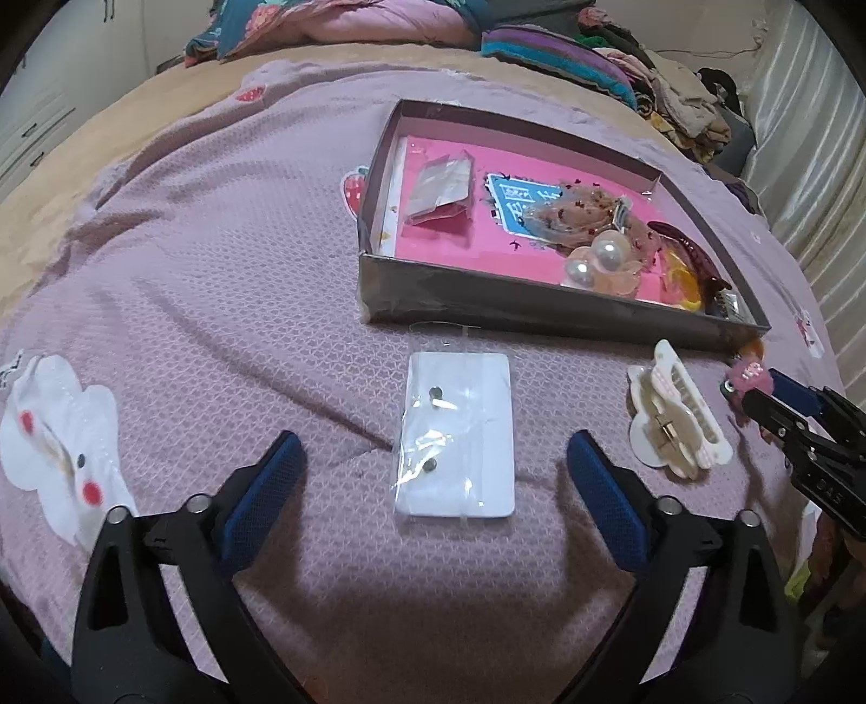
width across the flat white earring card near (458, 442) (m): 0.041
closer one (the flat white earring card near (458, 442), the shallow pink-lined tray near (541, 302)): flat white earring card
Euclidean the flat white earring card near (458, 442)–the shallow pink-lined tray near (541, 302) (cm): 6.9
